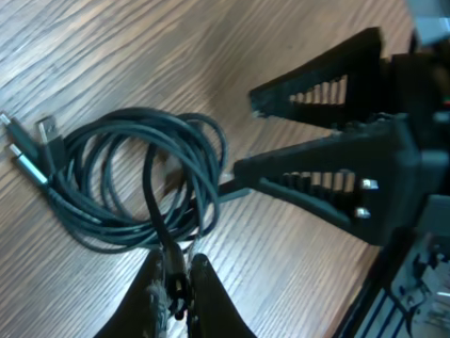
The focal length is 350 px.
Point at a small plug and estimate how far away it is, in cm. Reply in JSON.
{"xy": [26, 165], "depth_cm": 21.3}
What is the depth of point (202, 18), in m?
0.274
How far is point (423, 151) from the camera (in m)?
0.128
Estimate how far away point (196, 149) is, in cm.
24.4
